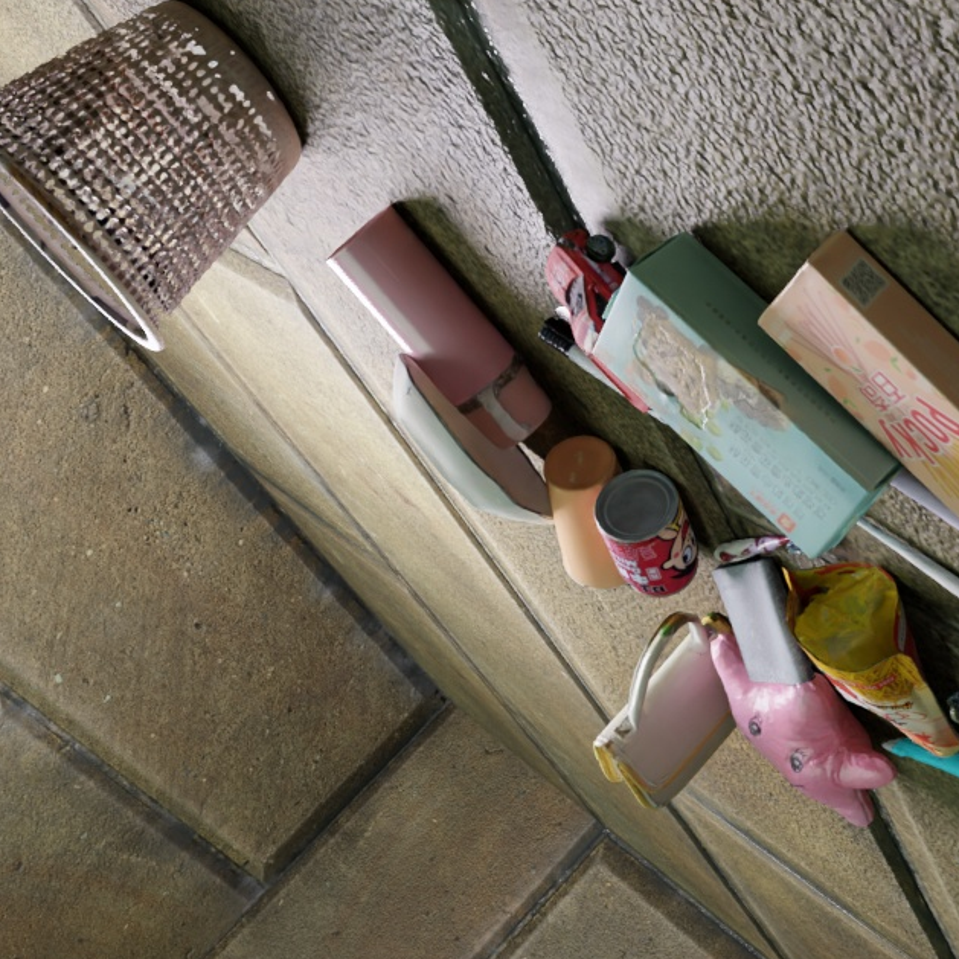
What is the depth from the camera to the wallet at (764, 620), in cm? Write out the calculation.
Opposite edges: (744, 560), (782, 684)
Actual span parallel to the image plane ≈ 10.0 cm
Span in pixels = √((782 − 744)² + (684 − 560)²) = 130 px
Focal length ≈ 1400 px
Distance = focal length × actual span / span in pixels = 1400 × 10.0 / 130 = 107.7 cm
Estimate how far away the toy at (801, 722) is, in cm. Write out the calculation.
Opposite edges: (706, 622), (868, 793)
Actual span parallel to the image plane ≈ 19.5 cm
Span in pixels = √((868 − 706)² + (793 − 622)²) = 236 px
Distance = focal length × actual span / span in pixels = 1400 × 19.5 / 236 = 115.7 cm
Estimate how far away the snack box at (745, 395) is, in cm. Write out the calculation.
Opposite edges: (626, 274), (866, 514)
Actual span parallel to the image plane ≈ 18.0 cm
Span in pixels = √((866 − 626)² + (514 − 274)²) = 339 px
Distance = focal length × actual span / span in pixels = 1400 × 18.0 / 339 = 74.3 cm
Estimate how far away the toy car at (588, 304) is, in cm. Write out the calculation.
Opposite edges: (606, 237), (635, 407)
Actual span parallel to the image plane ≈ 10.1 cm
Span in pixels = √((635 − 606)² + (407 − 237)²) = 172 px
Distance = focal length × actual span / span in pixels = 1400 × 10.1 / 172 = 82.2 cm
